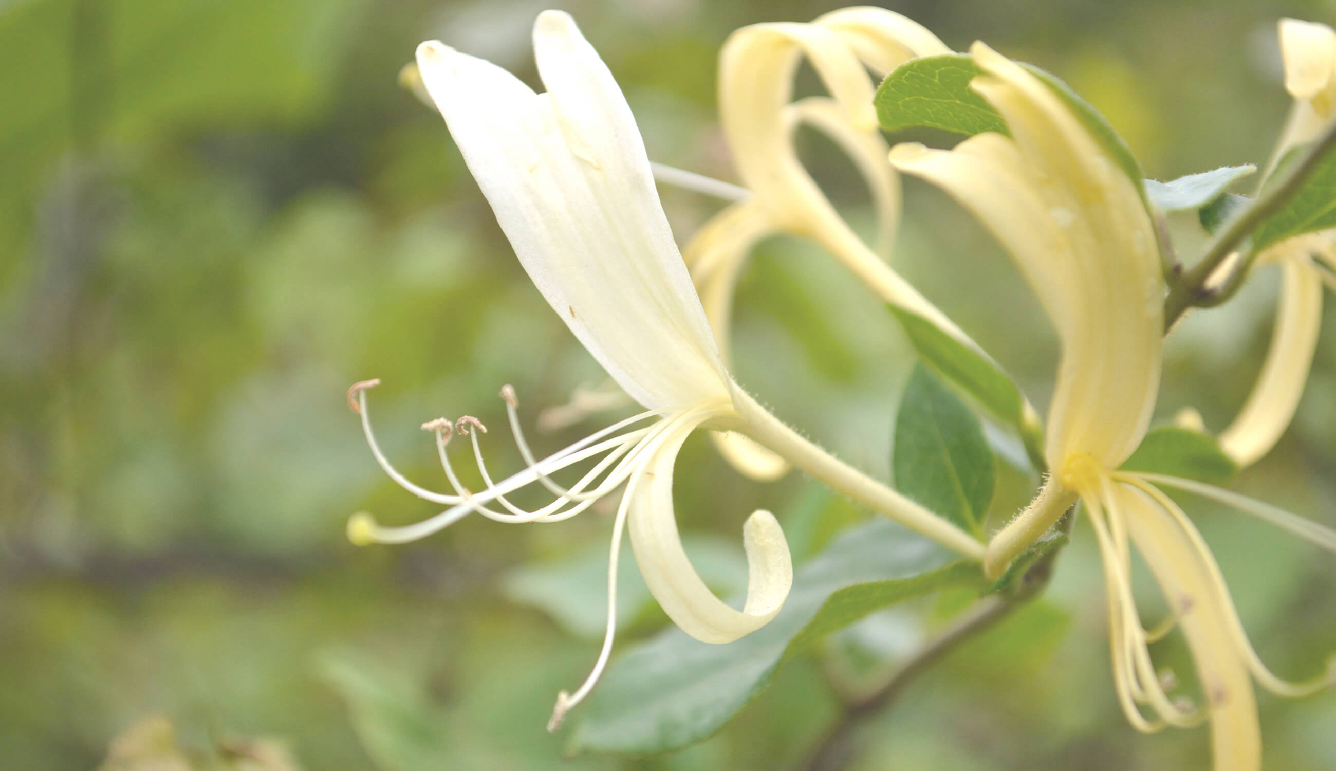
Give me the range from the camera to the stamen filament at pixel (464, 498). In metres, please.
0.076

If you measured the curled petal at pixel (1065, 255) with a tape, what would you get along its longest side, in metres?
0.022

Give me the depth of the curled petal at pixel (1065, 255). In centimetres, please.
6.9

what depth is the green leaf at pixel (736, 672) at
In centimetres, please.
9.2

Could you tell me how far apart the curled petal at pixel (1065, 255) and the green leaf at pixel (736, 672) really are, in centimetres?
3.8

